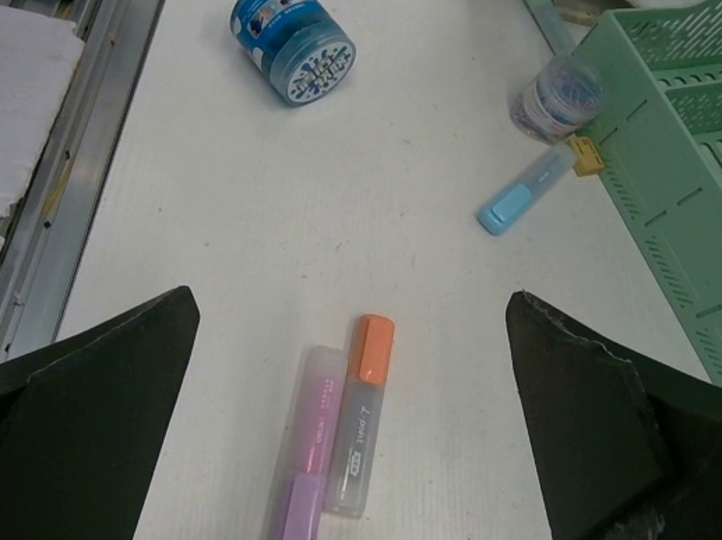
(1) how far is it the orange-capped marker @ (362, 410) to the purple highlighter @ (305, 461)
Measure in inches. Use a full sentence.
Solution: Between the orange-capped marker @ (362, 410) and the purple highlighter @ (305, 461), the distance is 1.7 inches.
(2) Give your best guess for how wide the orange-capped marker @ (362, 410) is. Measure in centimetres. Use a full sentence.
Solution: The span of the orange-capped marker @ (362, 410) from edge to edge is 2.4 centimetres.
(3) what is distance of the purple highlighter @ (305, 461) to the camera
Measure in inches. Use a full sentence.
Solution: Relative to the camera, the purple highlighter @ (305, 461) sits at a depth of 11.8 inches.
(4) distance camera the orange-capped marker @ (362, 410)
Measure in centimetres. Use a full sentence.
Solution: The orange-capped marker @ (362, 410) sits 32.0 centimetres from the camera.
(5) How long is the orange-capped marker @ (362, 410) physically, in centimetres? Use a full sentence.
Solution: The physical length of the orange-capped marker @ (362, 410) comes to roughly 11.5 centimetres.
